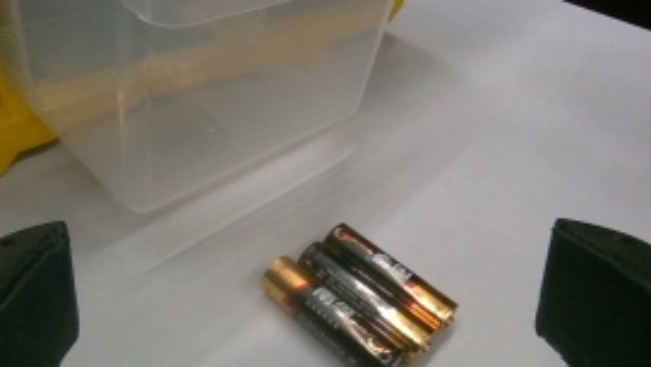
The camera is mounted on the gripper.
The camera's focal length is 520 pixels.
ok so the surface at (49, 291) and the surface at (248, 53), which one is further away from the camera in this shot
surface at (248, 53)
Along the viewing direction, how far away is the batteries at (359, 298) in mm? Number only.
170
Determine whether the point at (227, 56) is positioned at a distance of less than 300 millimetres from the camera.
yes
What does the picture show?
Three black and copper-coloured batteries lie side by side on a white surface, near a clear plastic container and between two dark gripper fingers.
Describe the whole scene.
A translucent plastic container stands on a white surface, with something yellow visible behind it. In front of it, three black and copper-coloured batteries lie next to each other. Two dark gripper fingers show at the left and right edges of the view.
